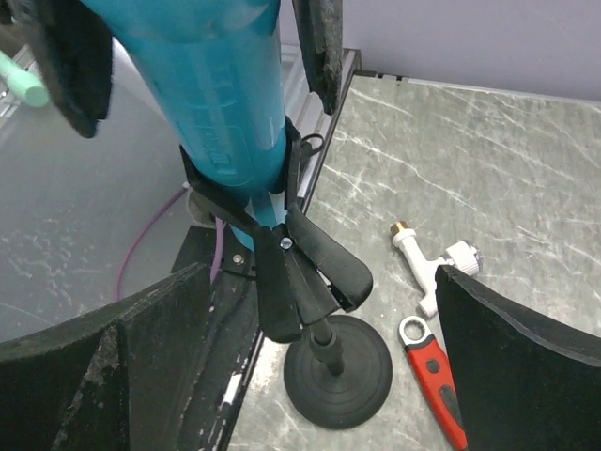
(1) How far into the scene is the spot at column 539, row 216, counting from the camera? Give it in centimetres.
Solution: Depth: 45.9cm.
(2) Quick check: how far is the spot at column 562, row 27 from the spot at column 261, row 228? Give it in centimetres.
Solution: They're about 55.8cm apart.
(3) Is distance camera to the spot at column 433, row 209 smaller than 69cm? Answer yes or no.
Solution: yes
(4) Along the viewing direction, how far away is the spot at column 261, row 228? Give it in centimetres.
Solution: Somewhere near 14.2cm.
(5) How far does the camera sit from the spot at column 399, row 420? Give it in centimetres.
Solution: The camera is 38.4cm from the spot at column 399, row 420.
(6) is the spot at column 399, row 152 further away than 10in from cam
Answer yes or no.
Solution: yes
